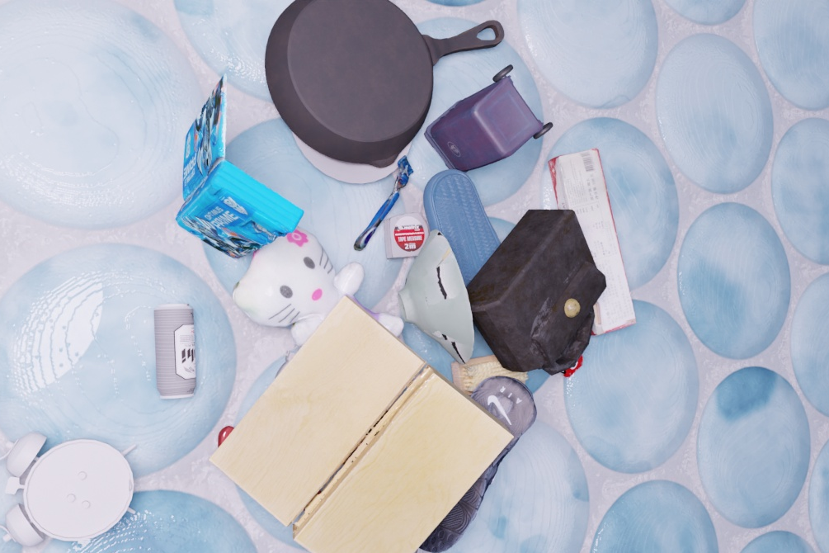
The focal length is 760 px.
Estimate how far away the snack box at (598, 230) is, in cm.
114.3
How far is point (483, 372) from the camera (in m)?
1.039
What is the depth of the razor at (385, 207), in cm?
100.4
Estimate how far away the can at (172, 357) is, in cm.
87.4
